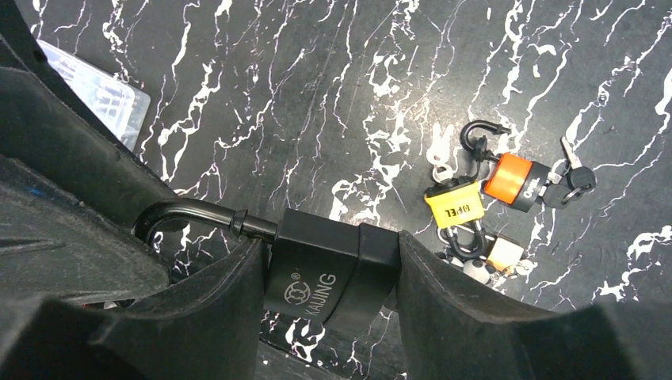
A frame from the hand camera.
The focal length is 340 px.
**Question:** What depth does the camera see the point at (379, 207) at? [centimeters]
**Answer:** approx. 36.0 cm

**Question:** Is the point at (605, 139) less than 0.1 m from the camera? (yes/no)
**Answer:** no

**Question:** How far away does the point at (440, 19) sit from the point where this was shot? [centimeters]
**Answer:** approx. 32.4 cm

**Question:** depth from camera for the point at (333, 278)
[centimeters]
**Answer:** approx. 13.0 cm

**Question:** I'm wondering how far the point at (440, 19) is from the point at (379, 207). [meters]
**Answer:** approx. 0.192 m

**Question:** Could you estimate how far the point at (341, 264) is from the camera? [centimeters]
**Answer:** approx. 12.6 cm

